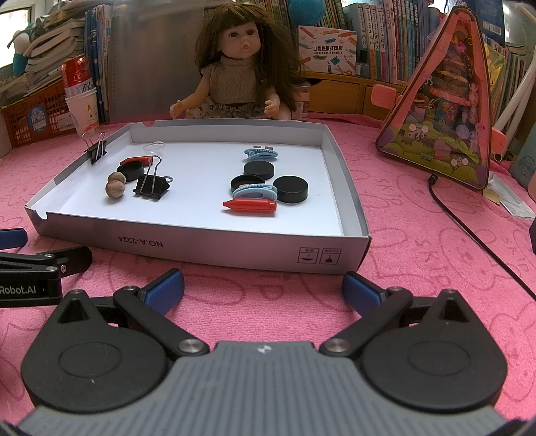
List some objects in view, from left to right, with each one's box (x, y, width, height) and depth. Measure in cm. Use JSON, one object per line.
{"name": "red can", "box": [61, 55, 33, 42], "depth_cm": 34.0}
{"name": "white paper cup", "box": [66, 88, 34, 49], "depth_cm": 38.2}
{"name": "black binder clip", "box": [82, 132, 25, 33], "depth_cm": 26.5}
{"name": "black round disc", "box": [116, 160, 28, 22], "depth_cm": 25.3}
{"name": "black binder clip", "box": [133, 155, 40, 45], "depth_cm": 22.7}
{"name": "doll with brown hair", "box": [170, 3, 130, 117], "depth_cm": 35.8}
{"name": "red crayon", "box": [223, 198, 54, 14], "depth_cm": 21.0}
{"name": "black round disc", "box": [230, 174, 35, 18], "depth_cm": 24.6}
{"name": "blue hair clip", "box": [232, 183, 45, 18], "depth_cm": 21.5}
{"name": "black round disc", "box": [244, 160, 31, 21], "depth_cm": 26.3}
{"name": "blue hair clip", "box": [244, 146, 34, 16], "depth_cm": 28.8}
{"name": "black round disc", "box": [273, 175, 35, 28], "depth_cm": 22.7}
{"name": "label printer box", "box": [297, 26, 60, 50], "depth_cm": 39.9}
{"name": "pink triangular toy case", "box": [372, 6, 134, 184], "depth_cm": 26.4}

